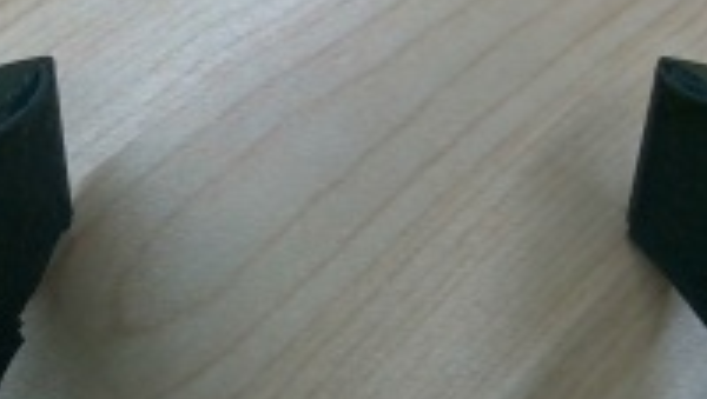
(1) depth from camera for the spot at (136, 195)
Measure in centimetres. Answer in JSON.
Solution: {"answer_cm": 10.6}
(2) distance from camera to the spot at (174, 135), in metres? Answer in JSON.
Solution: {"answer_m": 0.109}
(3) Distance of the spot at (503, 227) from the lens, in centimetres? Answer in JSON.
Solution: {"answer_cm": 10.8}
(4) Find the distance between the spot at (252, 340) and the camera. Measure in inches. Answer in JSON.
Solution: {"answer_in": 4.0}
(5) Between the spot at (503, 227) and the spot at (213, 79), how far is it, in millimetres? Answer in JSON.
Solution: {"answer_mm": 47}
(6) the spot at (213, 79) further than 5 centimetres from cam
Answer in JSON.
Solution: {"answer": true}
